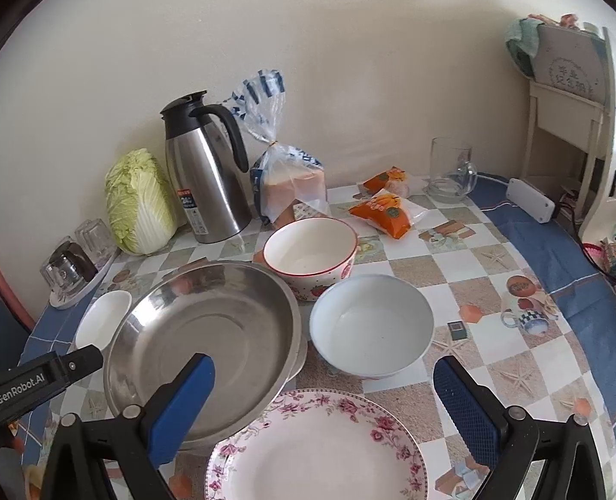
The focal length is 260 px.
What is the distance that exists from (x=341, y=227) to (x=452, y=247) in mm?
176

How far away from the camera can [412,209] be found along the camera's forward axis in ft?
1.296

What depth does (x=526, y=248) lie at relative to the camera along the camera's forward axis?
1.057 feet

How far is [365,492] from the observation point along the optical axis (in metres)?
0.140

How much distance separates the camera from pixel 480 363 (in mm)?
211

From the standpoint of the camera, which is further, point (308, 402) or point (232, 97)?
point (232, 97)

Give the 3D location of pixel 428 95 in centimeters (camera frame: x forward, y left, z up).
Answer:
(45.1, -24.8, 33.9)

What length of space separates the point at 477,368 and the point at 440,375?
18.2 centimetres

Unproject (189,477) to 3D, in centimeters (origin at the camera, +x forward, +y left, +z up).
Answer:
(16.4, 12.1, -21.4)

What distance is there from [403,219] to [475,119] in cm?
36.6

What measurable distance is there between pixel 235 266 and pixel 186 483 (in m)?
0.258

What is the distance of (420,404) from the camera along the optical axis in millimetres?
197

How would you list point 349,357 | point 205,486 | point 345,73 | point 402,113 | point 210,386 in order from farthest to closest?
1. point 402,113
2. point 345,73
3. point 349,357
4. point 205,486
5. point 210,386

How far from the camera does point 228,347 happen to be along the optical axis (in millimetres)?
256

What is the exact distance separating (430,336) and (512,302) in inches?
6.55

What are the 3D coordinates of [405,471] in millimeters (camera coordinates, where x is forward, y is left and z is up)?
(141, -75, -171)

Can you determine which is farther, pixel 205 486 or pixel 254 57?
pixel 254 57

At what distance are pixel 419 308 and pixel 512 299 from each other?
0.522 feet

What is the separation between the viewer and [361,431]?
183mm

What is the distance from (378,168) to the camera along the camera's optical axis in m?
0.560

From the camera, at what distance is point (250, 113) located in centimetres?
37.0

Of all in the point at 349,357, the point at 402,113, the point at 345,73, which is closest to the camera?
the point at 349,357
